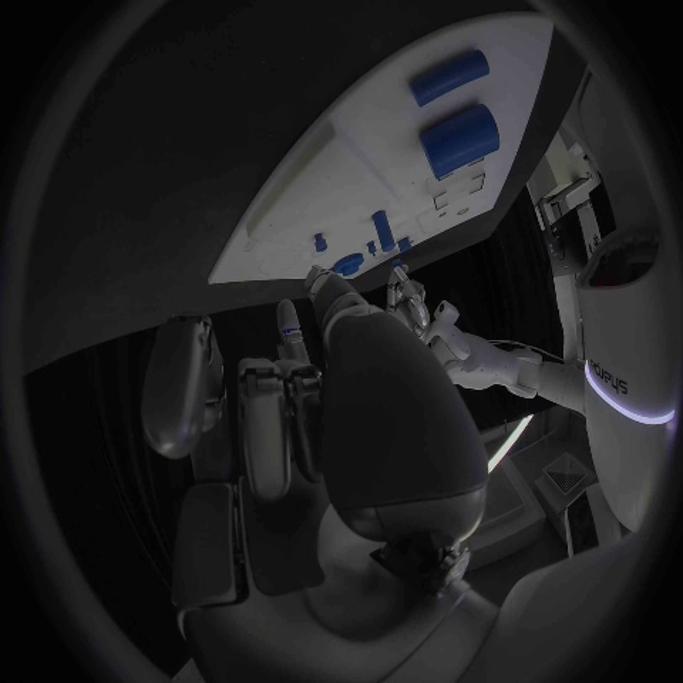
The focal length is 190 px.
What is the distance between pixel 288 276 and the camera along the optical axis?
33.5 centimetres

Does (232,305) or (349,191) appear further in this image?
(232,305)

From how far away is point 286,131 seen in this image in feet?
0.323

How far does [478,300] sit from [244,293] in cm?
140.5

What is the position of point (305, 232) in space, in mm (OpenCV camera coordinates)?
(-33, -93, 190)

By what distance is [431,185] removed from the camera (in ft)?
0.578

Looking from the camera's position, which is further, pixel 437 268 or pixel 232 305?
pixel 437 268

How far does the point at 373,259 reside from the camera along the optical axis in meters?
0.433

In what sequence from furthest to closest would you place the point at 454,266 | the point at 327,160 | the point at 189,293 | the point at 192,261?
the point at 454,266 → the point at 189,293 → the point at 192,261 → the point at 327,160

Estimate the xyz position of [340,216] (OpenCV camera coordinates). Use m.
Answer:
(0.005, -0.105, 0.186)

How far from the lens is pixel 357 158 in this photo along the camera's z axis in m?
0.117

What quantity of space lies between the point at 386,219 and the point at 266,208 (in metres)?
0.133

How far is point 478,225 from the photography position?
1.305ft

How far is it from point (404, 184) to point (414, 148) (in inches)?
2.00

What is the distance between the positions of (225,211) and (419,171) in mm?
197

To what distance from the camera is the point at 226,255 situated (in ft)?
0.618

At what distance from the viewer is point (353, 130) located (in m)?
0.105

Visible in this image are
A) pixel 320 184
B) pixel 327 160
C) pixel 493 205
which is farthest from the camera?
pixel 493 205

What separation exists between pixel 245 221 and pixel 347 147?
0.106 metres

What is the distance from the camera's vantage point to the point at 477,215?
309mm

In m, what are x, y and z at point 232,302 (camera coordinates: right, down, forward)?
(-0.207, -0.061, 0.345)

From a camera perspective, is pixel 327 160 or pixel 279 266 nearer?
pixel 327 160

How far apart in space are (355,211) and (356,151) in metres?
0.068
